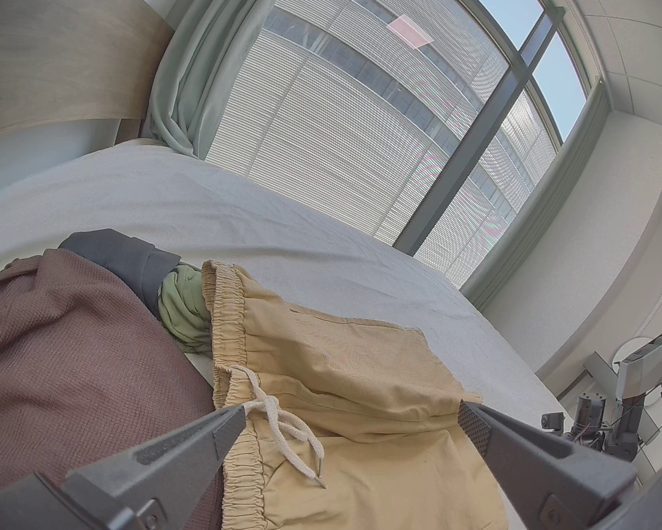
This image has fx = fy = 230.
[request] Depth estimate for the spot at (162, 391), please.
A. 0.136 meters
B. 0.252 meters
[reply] A
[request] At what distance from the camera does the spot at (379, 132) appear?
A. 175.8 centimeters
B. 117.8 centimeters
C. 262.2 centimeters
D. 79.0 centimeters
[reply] B
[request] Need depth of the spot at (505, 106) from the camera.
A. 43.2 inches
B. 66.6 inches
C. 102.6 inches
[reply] A
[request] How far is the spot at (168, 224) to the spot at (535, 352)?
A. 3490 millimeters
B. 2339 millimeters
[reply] B
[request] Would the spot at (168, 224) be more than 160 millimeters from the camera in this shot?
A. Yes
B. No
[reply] A
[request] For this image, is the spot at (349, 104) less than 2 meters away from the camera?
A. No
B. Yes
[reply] B
